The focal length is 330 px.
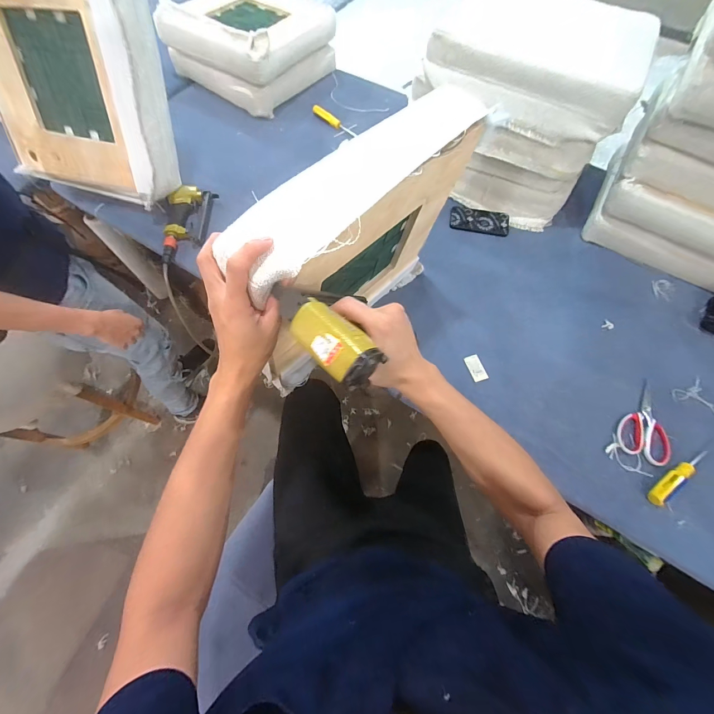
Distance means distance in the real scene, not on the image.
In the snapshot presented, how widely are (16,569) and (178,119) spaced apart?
1.79 metres

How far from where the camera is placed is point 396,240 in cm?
64.0

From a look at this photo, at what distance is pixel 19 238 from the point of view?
0.65m

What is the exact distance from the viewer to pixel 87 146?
0.84 meters

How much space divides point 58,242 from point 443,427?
0.91m

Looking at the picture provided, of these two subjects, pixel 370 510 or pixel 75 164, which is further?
pixel 75 164

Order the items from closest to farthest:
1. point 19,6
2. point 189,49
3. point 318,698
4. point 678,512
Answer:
point 318,698
point 678,512
point 19,6
point 189,49

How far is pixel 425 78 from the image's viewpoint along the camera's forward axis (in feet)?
2.62

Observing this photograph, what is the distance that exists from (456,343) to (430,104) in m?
0.50

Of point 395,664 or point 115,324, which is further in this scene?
point 115,324

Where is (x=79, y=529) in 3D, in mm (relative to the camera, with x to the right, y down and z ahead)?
(-1120, 695, 1316)

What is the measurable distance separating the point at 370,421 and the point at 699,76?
4.364ft

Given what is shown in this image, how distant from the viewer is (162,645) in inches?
11.37

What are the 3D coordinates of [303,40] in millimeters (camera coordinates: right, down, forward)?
(-173, -1018, 1048)

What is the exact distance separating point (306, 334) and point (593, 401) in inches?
27.03

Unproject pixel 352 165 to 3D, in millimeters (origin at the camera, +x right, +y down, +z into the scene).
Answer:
(-6, -232, 396)

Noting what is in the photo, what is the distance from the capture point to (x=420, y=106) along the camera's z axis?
0.45 m

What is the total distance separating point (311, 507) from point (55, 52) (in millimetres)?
1174

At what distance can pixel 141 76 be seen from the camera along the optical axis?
0.73 metres

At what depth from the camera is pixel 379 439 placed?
4.800 feet

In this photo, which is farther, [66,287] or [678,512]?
[66,287]

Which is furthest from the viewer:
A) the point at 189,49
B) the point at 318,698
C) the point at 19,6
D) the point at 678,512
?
the point at 189,49

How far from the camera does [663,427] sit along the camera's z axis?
0.68 meters
